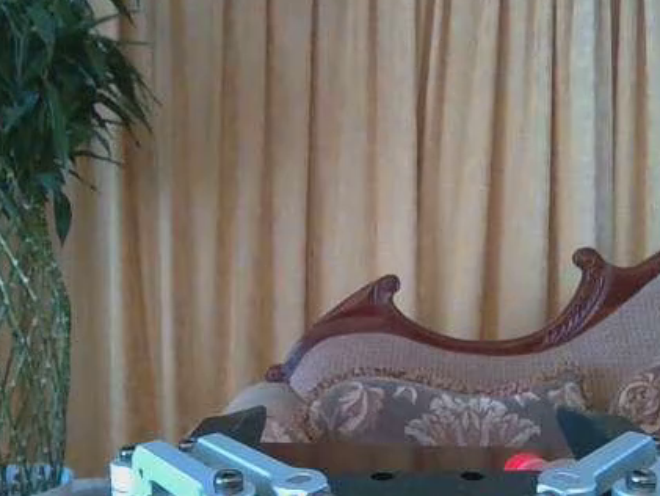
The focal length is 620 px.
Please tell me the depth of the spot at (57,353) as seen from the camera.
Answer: 69.5 in.
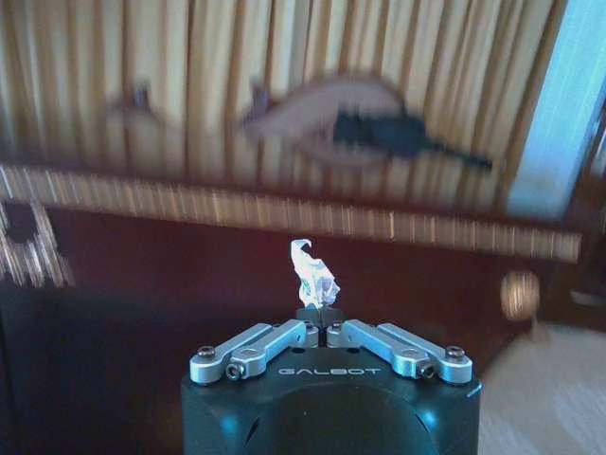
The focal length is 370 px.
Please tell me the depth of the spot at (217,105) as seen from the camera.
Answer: 80.1 in.
